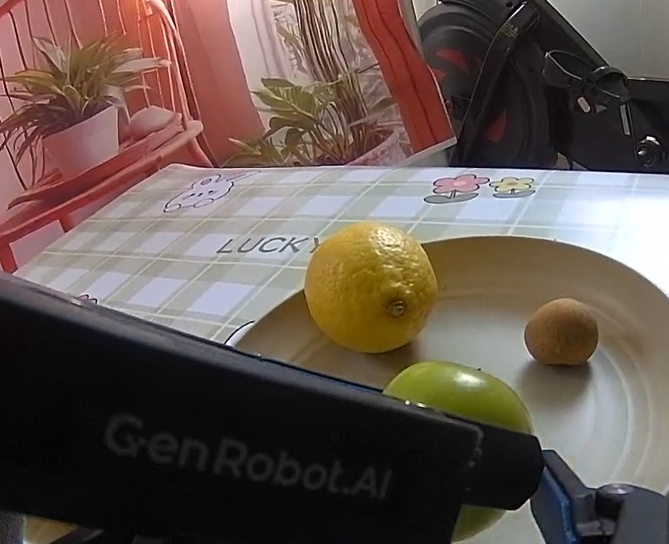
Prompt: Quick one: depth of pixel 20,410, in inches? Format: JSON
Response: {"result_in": 2.2}

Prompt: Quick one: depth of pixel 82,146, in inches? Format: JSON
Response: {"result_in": 35.9}

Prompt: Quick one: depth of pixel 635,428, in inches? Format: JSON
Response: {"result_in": 6.9}

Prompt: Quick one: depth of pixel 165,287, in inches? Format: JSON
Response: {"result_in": 15.6}

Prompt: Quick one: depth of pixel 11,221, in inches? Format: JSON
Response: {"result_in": 34.3}

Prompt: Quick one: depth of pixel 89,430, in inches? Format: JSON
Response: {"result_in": 2.2}

